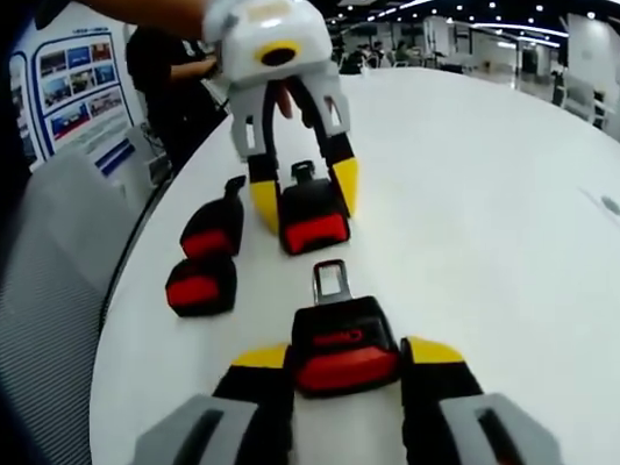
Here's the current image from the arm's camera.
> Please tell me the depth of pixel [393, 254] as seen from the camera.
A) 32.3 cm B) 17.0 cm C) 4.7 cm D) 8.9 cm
B) 17.0 cm
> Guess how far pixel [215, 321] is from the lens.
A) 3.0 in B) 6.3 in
B) 6.3 in
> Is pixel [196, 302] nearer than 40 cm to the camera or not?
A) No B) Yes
B) Yes
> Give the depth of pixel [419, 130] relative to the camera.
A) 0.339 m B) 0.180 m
A) 0.339 m
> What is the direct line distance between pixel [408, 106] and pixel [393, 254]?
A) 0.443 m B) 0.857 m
A) 0.443 m
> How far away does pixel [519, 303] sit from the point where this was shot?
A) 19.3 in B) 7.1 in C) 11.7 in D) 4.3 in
D) 4.3 in
